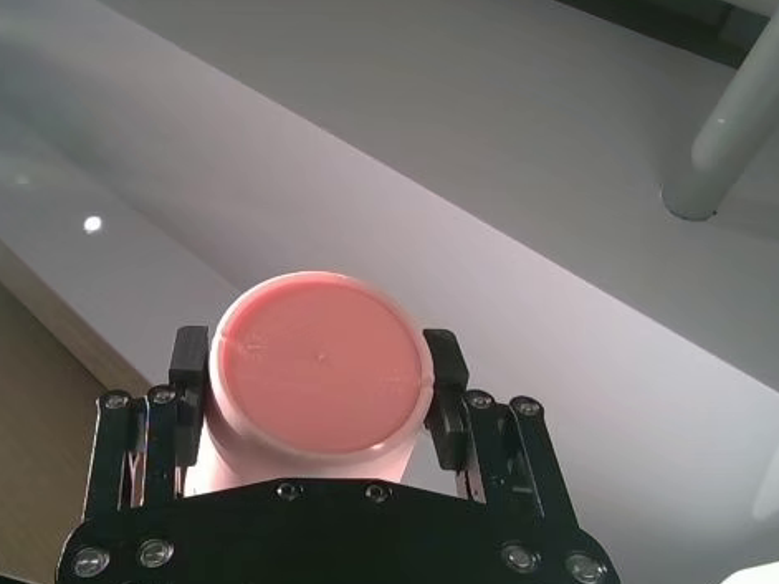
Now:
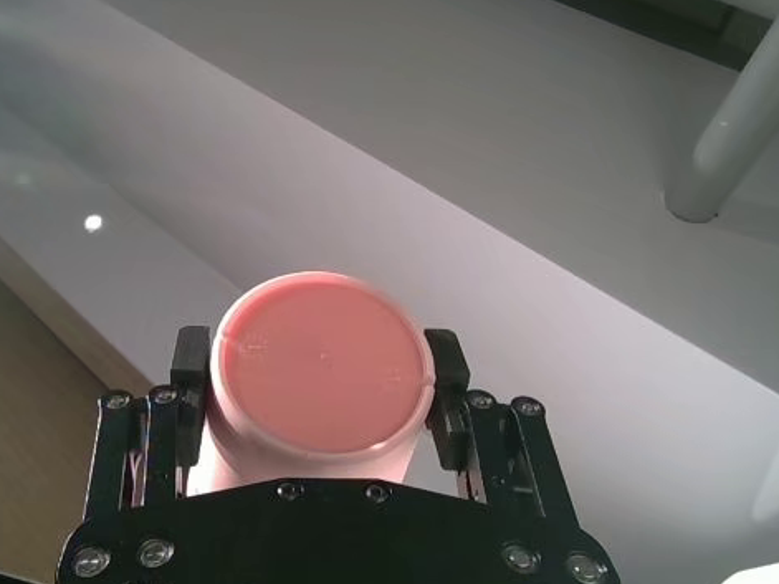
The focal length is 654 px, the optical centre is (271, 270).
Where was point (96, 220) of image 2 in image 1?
[95, 222]
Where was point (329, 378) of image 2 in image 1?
[325, 368]
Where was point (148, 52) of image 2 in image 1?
[146, 52]
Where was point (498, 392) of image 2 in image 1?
[497, 392]
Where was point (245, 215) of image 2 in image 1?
[244, 216]
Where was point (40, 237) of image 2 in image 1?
[39, 238]
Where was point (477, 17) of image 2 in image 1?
[475, 17]
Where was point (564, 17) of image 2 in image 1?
[562, 16]
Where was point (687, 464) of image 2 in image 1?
[686, 462]
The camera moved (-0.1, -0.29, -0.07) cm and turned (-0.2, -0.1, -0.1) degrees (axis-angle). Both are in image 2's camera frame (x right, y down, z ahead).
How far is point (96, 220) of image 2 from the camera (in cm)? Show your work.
Same point in image 1: (95, 222)
Lens distortion: small
Corrected for the turn = (95, 222) rotated by (0.2, 0.1, 0.1) degrees = (96, 219)
Parallax in y = 219 - 220 = -1 px, too small to triangulate
Estimated depth ≈ 135.5 cm
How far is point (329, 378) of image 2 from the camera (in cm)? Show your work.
Same point in image 1: (325, 368)
Lens distortion: small
Corrected for the turn = (325, 368) rotated by (0.2, 0.1, 0.1) degrees = (326, 366)
Parallax in y = 366 - 378 = -12 px
Pixels from centre = 366 - 270 = 96 px
Depth = (focal length * move down - pixels from centre * move ahead) / parallax = (654 * (-0.29) - 96 * (-0.07)) / (-12) = (-189.66 - (-6.72)) / (-12) = -182.94 / (-12) = 15.2 cm
